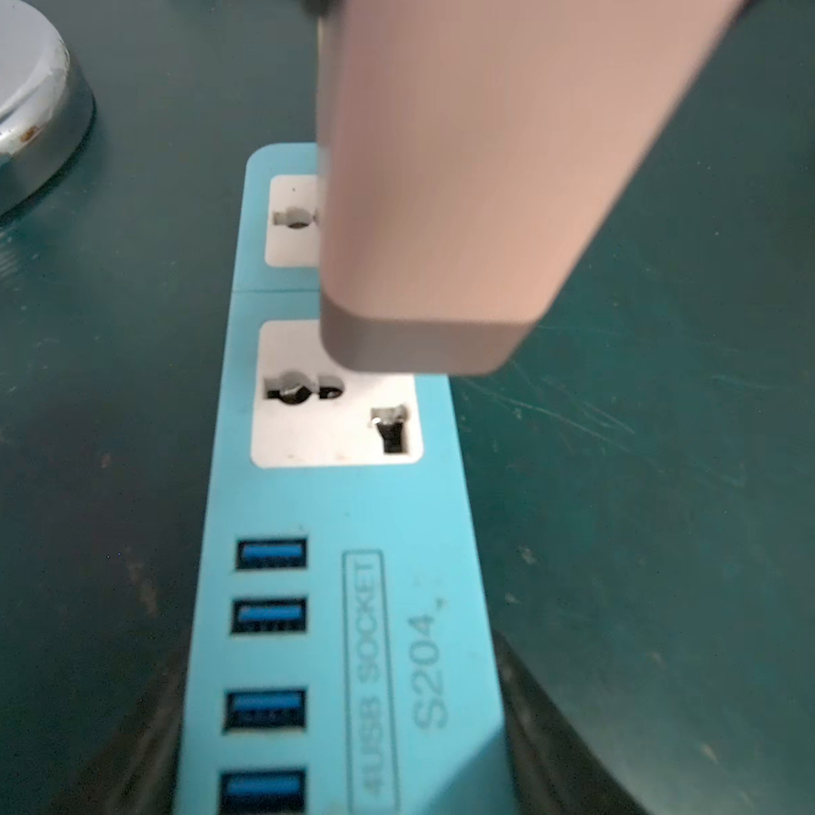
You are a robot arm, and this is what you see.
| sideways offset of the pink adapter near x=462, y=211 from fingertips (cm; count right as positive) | 1.1 |
